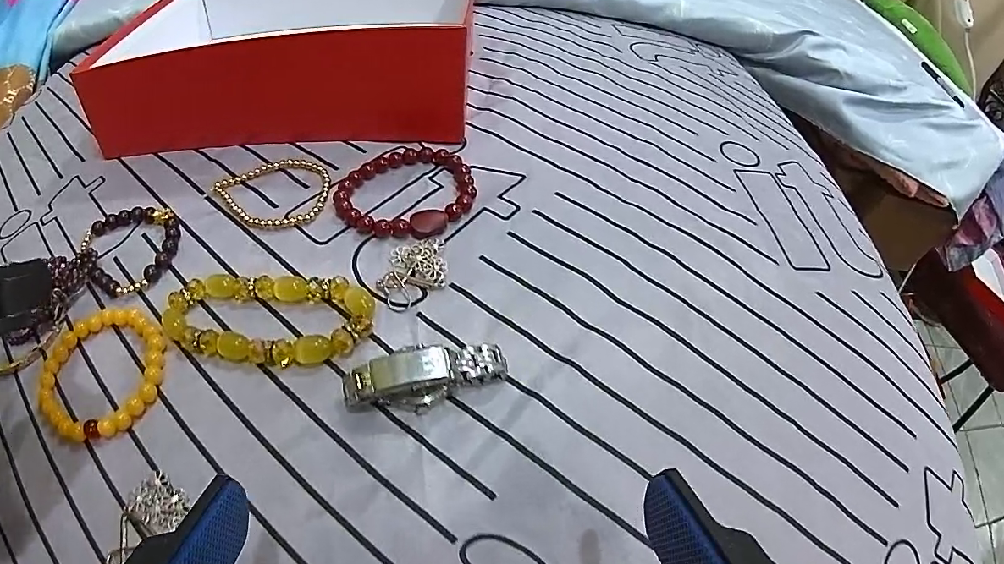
The depth at the silver watch is seventeen centimetres.
Taking its longest dimension, the silver watch measures about six centimetres.
The estimated depth of the red box from the camera is twenty-two centimetres.
